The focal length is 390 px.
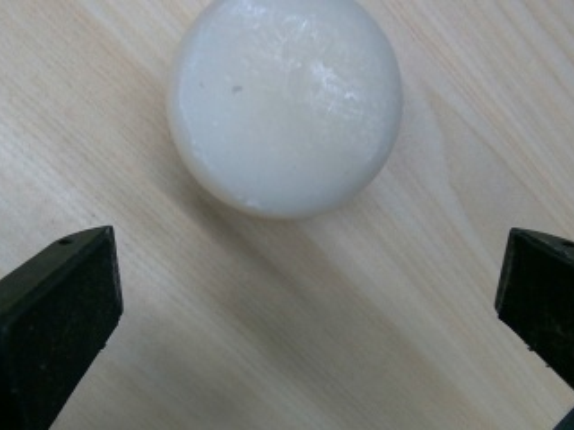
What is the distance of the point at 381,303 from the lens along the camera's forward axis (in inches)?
5.99

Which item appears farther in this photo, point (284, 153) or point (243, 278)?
point (243, 278)

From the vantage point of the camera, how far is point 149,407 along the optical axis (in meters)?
0.14

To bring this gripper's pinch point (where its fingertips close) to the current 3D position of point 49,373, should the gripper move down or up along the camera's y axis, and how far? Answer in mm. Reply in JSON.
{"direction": "down", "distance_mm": 20}

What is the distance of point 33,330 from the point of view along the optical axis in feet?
0.20

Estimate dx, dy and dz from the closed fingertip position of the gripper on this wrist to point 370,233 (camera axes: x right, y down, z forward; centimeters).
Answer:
(2.6, 0.1, 3.6)

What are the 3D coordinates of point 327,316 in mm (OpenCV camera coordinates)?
(15, 39, 149)

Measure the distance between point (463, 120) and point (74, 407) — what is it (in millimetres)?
178

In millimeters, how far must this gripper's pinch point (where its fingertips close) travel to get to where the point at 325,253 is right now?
36

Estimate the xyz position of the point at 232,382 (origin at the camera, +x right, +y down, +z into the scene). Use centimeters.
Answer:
(-2.1, 6.3, 14.5)

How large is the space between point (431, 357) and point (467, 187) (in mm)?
69

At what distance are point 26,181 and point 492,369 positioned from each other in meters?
0.19

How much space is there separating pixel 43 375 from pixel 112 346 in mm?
80

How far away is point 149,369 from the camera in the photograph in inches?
5.48

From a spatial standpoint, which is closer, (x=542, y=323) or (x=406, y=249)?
(x=542, y=323)

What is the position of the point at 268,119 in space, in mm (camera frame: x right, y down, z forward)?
(-5, -24, 99)

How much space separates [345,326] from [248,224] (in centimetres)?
5.5

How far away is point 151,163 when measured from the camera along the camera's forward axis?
5.19 inches

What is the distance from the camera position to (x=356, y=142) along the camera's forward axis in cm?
10.4

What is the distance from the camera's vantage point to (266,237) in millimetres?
141

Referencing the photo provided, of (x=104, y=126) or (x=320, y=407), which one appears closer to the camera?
(x=104, y=126)

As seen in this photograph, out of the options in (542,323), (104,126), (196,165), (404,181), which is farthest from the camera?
(404,181)

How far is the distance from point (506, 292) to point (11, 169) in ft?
0.48

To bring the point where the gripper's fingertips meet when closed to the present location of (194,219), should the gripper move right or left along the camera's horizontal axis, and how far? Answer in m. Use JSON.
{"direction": "left", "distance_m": 0.037}

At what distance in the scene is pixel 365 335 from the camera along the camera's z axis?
0.500 ft

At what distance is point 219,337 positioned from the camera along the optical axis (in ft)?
0.47

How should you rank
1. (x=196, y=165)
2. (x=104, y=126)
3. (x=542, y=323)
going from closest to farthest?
(x=542, y=323) < (x=196, y=165) < (x=104, y=126)
